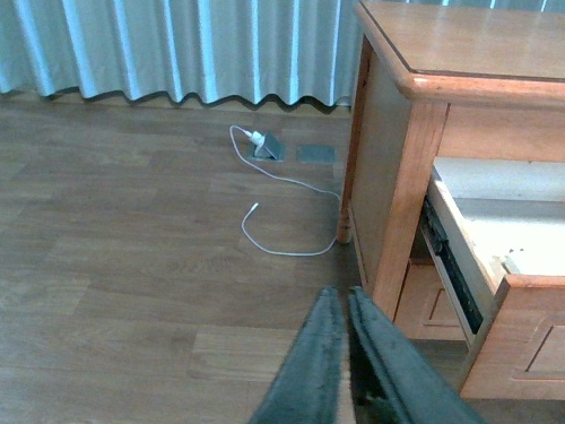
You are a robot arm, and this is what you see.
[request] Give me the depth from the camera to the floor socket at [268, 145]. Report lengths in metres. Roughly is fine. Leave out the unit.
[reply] 1.41
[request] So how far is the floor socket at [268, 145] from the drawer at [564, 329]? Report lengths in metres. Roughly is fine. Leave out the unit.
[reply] 1.14
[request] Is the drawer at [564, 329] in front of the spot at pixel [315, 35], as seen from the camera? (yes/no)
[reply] Yes
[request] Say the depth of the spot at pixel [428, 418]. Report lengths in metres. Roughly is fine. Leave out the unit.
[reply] 0.06
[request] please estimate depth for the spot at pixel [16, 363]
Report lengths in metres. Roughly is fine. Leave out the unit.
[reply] 0.75
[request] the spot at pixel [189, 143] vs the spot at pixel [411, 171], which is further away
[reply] spot at pixel [189, 143]
